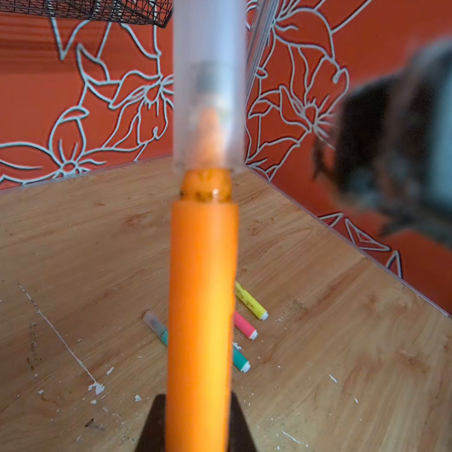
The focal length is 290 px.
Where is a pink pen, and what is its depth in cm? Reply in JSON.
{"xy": [241, 323], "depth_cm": 40.8}
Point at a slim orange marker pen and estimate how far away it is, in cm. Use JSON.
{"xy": [209, 16], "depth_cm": 5.4}
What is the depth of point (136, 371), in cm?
34.3
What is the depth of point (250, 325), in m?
0.405
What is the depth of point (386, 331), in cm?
46.6
